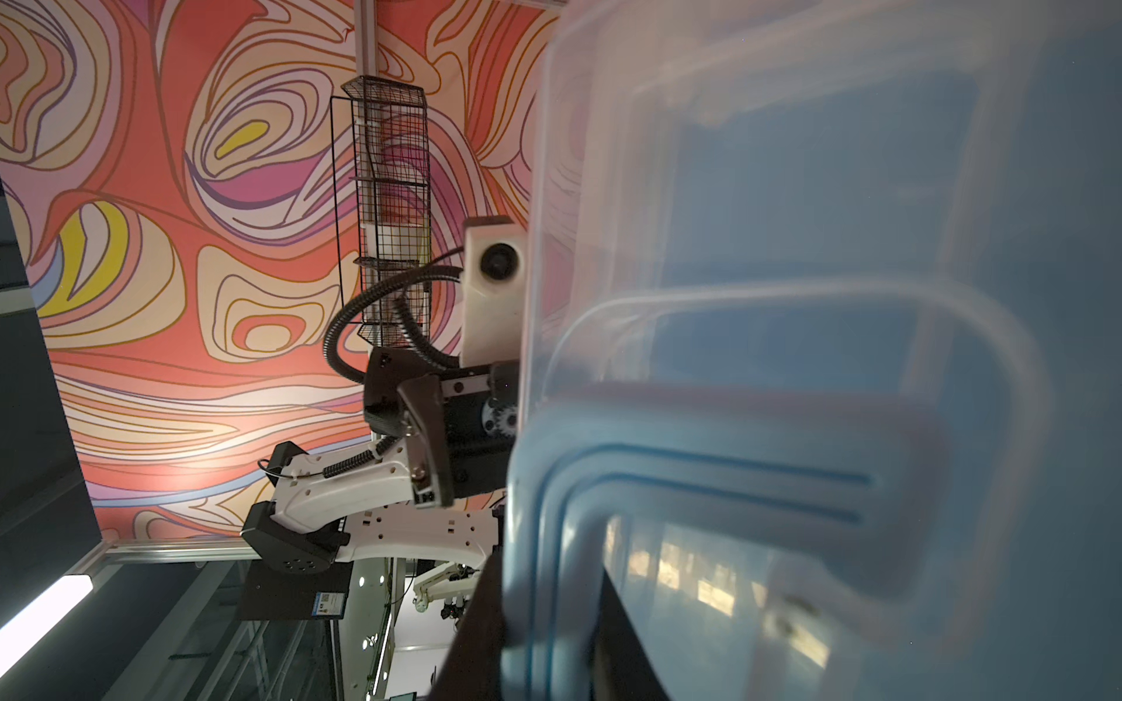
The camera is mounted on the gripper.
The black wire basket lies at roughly 69.0 centimeters from the camera.
